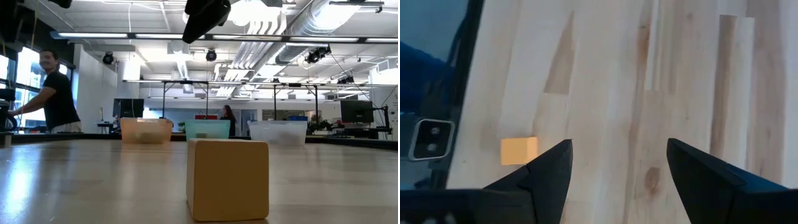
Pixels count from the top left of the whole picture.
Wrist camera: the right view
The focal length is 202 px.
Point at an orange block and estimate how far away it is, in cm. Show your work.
Pixel: (519, 150)
Opposite edges: (501, 151), (538, 150)
Size in the image = √((538 − 501)² + (151 − 150)²) = 37 px
Real size ≈ 4.0 cm
Distance from the camera = focal length × real size ÷ size in the image = 202 × 4.0 ÷ 37 = 21.8 cm
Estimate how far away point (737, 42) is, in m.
0.258
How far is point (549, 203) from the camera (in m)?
0.072
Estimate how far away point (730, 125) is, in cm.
24.7
